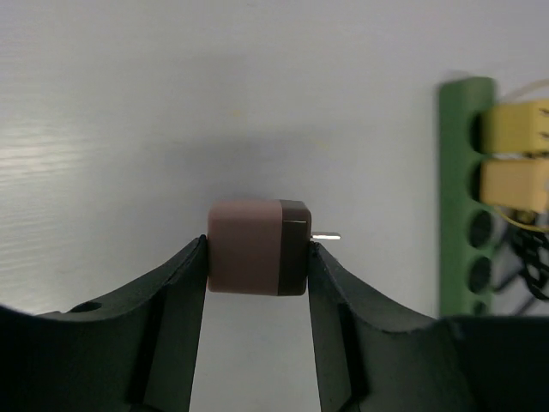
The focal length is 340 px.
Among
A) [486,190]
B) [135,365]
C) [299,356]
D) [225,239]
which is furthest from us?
[486,190]

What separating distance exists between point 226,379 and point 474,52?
1.228ft

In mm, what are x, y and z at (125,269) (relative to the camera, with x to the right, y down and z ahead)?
(-92, 38, 208)

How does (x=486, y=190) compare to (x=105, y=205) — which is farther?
(x=486, y=190)

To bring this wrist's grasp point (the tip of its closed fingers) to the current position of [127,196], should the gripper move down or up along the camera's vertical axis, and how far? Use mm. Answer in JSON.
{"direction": "up", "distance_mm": 25}

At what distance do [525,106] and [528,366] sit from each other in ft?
0.982

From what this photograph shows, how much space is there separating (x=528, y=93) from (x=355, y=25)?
0.825 ft

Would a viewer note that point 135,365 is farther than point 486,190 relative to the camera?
No

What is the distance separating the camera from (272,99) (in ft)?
0.784

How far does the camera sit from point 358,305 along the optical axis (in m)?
0.079

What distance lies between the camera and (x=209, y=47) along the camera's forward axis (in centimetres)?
21.6

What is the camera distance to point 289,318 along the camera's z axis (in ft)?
0.870

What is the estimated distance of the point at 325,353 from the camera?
9.7cm

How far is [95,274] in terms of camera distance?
0.658 ft

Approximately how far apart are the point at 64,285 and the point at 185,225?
7.7cm

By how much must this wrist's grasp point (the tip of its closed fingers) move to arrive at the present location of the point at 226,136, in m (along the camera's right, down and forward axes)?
(-0.025, -0.066, 0.078)

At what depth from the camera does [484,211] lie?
31.0cm

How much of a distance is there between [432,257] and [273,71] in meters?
0.236

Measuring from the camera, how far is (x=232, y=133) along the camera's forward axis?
0.229m

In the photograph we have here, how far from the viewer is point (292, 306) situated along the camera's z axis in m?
0.265

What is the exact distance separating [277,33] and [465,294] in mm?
283

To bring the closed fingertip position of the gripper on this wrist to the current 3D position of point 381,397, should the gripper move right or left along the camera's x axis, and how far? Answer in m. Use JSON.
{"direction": "right", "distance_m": 0.025}

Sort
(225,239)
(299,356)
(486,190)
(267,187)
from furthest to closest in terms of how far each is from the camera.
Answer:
(486,190), (299,356), (267,187), (225,239)

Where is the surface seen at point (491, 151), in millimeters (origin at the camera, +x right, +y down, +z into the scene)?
(188, -49, 287)

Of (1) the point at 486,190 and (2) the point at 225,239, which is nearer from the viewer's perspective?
(2) the point at 225,239

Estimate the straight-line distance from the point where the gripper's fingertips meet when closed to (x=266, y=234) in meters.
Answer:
0.010

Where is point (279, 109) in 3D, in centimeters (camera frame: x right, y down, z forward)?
(0.4, -7.1, 24.2)
